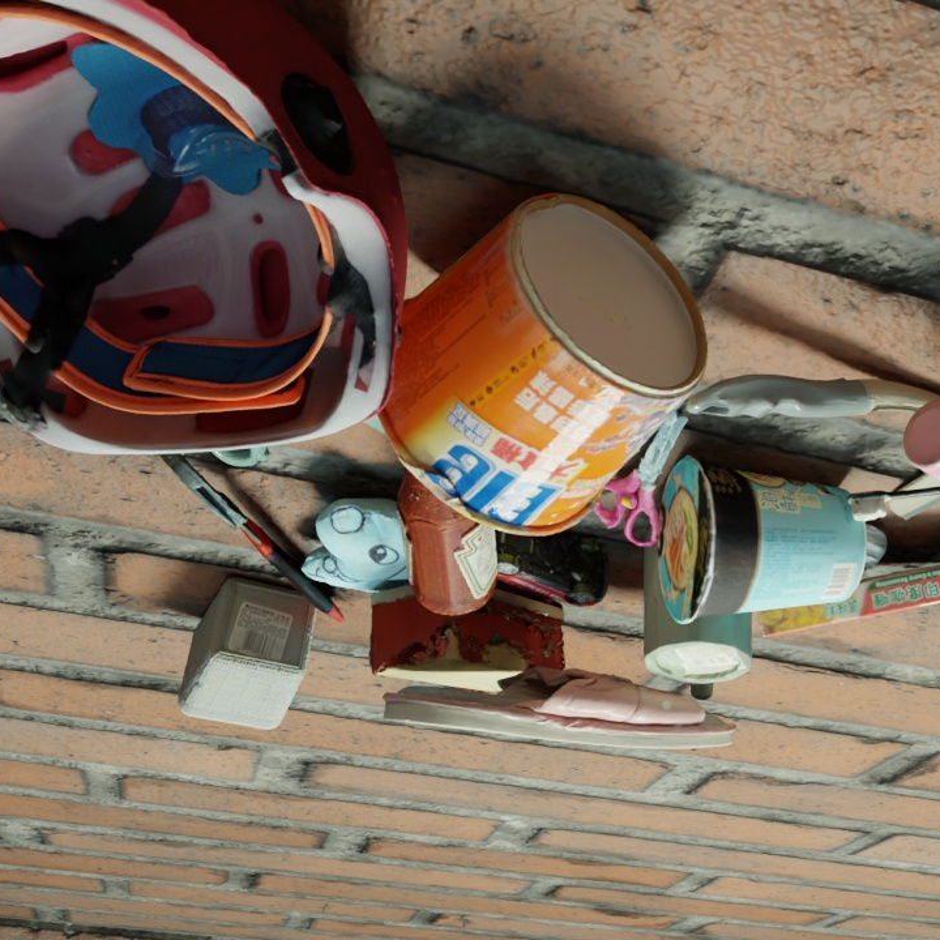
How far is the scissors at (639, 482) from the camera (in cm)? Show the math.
Edge pixels: (677, 409), (644, 548)
True span across the view ≈ 9.5 cm
Apparent span = √((677 - 644)² + (548 - 409)²) = 143 px
Focal length ≈ 1200 px
Depth = focal length × true span / apparent span = 1200 × 9.5 / 143 = 79.7 cm
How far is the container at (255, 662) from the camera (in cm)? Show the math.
Edge pixels: (266, 584), (231, 723)
True span across the view ≈ 12.2 cm
Apparent span = √((266 - 231)² + (723 - 584)²) = 143 px
Depth = focal length × true span / apparent span = 1200 × 12.2 / 143 = 102.4 cm
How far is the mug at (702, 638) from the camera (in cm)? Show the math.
Edge pixels: (645, 549), (704, 698)
True span across the view ≈ 12.1 cm
Apparent span = √((704 - 645)² + (698 - 549)²) = 160 px
Depth = focal length × true span / apparent span = 1200 × 12.1 / 160 = 90.8 cm
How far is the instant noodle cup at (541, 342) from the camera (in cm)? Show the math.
Edge pixels: (647, 236), (427, 487)
True span across the view ≈ 16.8 cm
Apparent span = √((647 - 427)² + (487 - 236)²) = 334 px
Depth = focal length × true span / apparent span = 1200 × 16.8 / 334 = 60.4 cm
